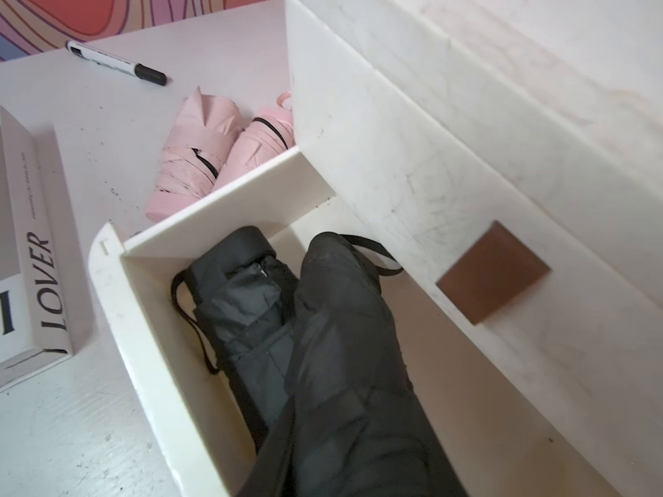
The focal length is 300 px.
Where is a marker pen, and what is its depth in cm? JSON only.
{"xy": [80, 50], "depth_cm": 40.4}
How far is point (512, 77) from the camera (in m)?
0.070
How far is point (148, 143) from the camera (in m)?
0.363
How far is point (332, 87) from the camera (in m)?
0.122
